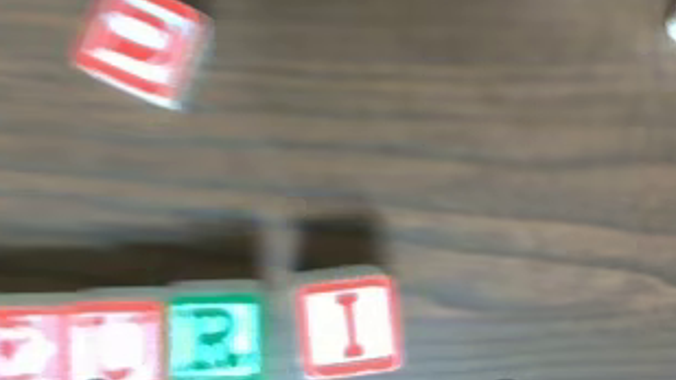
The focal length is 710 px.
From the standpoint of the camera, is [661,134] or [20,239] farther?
[661,134]

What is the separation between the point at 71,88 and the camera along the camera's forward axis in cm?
23.9

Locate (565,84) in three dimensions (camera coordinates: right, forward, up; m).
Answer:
(0.082, 0.263, 0.039)

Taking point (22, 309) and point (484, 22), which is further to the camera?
point (484, 22)

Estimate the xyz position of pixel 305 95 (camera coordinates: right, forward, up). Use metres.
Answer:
(-0.012, 0.250, 0.034)

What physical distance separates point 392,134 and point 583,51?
77 mm

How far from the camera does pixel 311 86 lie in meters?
0.250

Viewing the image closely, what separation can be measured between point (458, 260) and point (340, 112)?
0.222 feet

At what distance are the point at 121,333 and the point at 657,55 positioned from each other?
212 mm

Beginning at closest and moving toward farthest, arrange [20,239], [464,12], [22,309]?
1. [22,309]
2. [20,239]
3. [464,12]

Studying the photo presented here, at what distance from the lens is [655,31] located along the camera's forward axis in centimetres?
26.7

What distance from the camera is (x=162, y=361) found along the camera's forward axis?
0.214 metres

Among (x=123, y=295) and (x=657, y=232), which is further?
(x=657, y=232)

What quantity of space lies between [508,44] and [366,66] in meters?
0.053

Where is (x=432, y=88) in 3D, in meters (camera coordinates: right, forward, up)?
(0.033, 0.256, 0.036)

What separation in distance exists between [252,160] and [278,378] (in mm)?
77

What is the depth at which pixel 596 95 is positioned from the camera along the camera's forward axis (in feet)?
0.866

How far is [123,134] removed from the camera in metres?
0.242

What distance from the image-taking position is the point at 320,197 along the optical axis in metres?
0.251

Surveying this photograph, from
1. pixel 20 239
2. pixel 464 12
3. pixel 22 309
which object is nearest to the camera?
pixel 22 309

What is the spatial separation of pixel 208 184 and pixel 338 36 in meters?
0.069

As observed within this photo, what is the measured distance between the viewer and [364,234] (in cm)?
25.3

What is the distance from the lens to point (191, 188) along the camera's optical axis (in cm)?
24.5
